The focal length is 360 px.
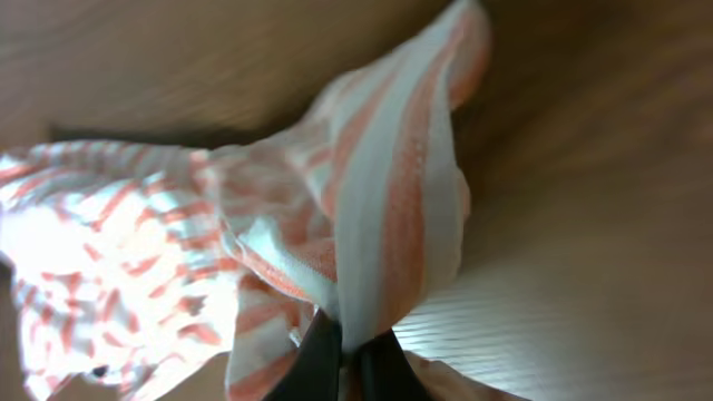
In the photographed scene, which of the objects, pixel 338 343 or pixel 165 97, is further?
pixel 165 97

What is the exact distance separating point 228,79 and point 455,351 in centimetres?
25.1

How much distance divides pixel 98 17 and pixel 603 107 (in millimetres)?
385

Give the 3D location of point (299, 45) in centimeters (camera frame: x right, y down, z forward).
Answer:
(-3.7, -10.5, 24.5)

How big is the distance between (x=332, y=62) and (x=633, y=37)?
16.6 centimetres

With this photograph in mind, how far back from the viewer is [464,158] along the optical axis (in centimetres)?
21.8

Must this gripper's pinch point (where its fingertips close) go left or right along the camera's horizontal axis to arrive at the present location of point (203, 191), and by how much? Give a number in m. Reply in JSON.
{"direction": "left", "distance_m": 0.111}

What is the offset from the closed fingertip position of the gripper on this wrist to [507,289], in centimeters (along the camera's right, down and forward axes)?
(9.5, 2.0, 12.6)

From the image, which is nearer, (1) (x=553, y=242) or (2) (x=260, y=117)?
(1) (x=553, y=242)

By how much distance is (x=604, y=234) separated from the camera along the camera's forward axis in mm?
198

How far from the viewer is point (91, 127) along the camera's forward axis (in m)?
0.331

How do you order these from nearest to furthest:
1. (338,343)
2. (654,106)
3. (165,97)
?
(338,343)
(654,106)
(165,97)

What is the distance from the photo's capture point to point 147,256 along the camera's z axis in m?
0.296

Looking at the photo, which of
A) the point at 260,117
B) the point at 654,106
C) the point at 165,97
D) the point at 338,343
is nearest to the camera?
the point at 338,343

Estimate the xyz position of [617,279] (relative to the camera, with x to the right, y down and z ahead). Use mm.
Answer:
(147, 44, 199)

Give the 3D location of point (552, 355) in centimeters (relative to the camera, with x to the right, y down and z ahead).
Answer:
(12.1, 9.5, 21.8)

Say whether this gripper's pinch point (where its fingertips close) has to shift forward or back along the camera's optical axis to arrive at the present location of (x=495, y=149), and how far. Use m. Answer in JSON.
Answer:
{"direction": "forward", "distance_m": 0.116}

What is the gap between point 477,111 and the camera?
0.211 meters

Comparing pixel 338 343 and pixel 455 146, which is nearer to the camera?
pixel 338 343

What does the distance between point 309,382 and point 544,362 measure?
21.6 centimetres

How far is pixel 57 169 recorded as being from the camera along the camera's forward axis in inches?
13.37

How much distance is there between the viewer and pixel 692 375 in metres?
0.194

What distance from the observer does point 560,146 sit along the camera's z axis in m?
0.199

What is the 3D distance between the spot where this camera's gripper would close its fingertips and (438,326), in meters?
0.164

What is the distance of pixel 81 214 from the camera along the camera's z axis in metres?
0.314

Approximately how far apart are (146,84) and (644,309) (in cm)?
38.2

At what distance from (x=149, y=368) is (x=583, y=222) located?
1.208 feet
